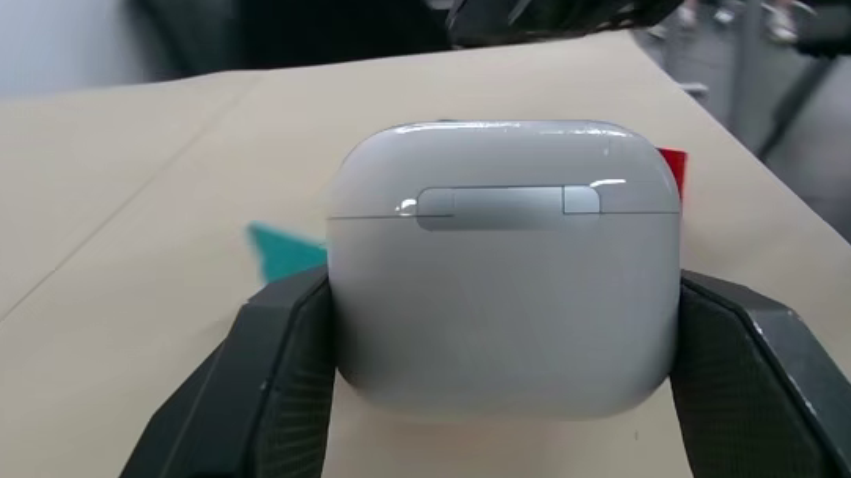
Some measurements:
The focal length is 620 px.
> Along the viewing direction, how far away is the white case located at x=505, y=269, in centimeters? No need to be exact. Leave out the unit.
8
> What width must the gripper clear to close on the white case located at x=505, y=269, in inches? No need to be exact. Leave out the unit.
2
